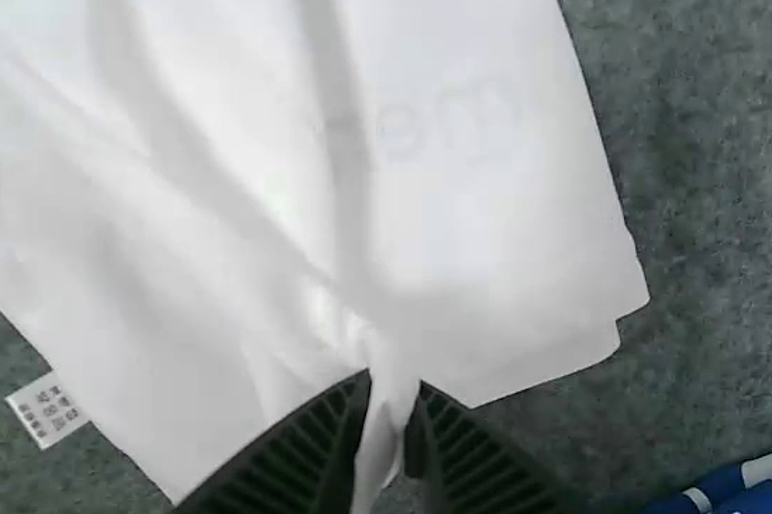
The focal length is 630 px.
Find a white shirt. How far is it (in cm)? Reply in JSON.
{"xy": [324, 159], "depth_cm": 14.9}
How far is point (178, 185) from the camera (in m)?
0.142
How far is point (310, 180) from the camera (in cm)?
14.9
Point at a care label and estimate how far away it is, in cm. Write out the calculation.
Pixel: (41, 413)
Endpoints: (29, 383), (66, 436)
Size in pixels = √((66 − 29)² + (436 − 383)²) = 65 px
Real size ≈ 1.6 cm
Distance from the camera = focal length × real size ÷ size in pixels = 630 × 1.6 ÷ 65 = 15.5 cm
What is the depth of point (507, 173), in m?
0.161
